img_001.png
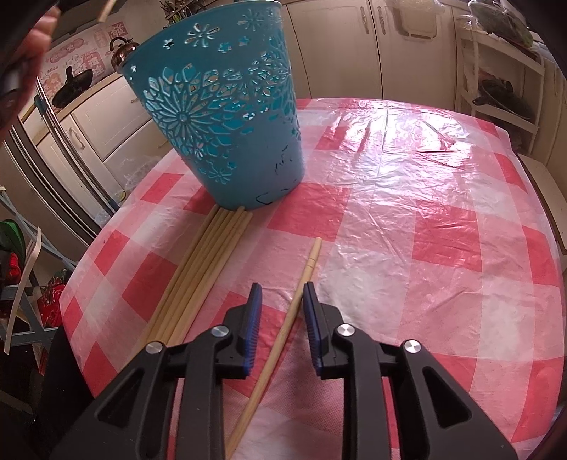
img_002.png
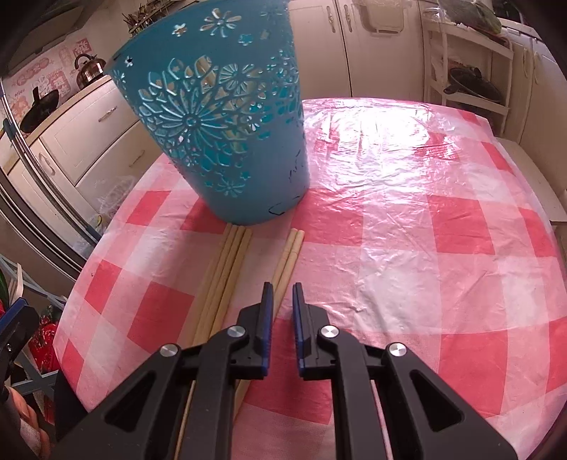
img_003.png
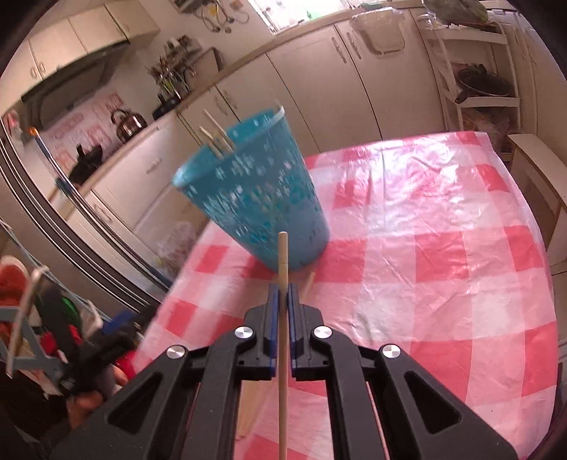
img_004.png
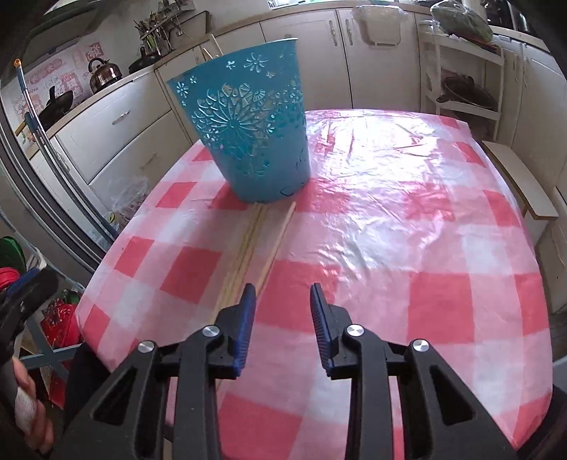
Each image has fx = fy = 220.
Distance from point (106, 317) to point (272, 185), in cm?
Around 24.6 cm.
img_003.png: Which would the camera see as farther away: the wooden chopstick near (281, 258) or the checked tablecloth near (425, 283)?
Looks like the checked tablecloth.
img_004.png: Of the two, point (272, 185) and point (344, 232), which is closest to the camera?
Point (344, 232), I think.
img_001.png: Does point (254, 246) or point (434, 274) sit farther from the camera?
Looks like point (254, 246).
